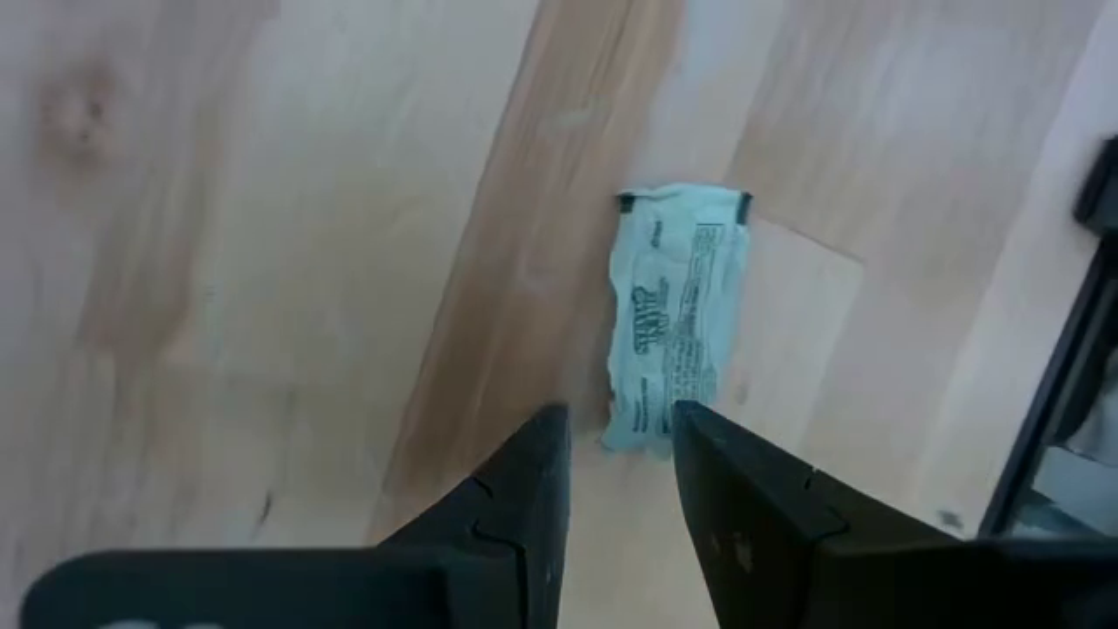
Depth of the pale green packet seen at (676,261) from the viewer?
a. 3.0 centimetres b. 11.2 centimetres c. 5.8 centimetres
b. 11.2 centimetres
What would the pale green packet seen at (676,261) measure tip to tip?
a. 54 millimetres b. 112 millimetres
a. 54 millimetres
